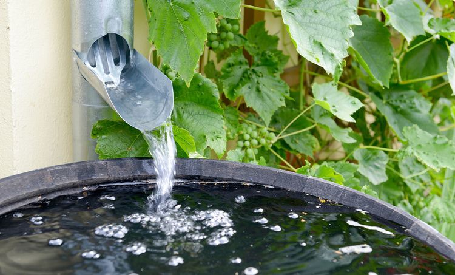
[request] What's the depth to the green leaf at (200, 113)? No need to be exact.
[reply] roughly 1.19 metres
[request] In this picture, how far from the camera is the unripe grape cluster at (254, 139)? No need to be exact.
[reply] roughly 1.38 metres
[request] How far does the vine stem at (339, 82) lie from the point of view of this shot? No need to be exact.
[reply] roughly 1.53 metres
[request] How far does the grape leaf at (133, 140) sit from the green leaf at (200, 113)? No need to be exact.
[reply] roughly 0.11 metres
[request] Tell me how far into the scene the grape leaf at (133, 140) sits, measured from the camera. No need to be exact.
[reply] roughly 1.14 metres
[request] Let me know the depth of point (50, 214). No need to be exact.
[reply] roughly 0.95 metres
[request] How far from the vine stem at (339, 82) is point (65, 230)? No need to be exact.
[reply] roughly 0.75 metres
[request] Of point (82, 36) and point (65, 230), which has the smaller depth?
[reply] point (65, 230)
